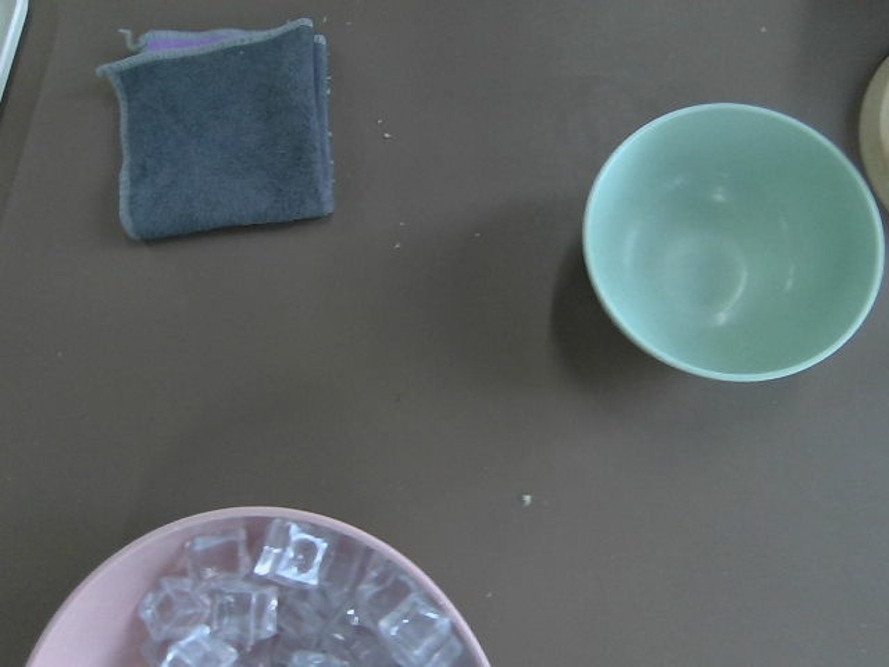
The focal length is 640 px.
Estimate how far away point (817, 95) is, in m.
0.365
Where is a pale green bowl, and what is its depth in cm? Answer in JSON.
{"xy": [732, 229], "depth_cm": 34.4}
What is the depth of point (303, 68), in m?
0.377
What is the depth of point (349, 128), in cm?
38.4
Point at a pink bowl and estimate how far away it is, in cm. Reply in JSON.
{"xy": [93, 631], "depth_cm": 27.8}
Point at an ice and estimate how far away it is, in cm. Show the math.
Position in the image: (174, 607)
Edge pixels: (154, 588), (191, 630)
Size in pixels = √((191 - 154)² + (630 - 588)²) = 56 px
Physical size ≈ 2.6 cm
Distance from the camera = focal length · physical size / size in pixels = 640 · 2.6 / 56 = 29.7 cm
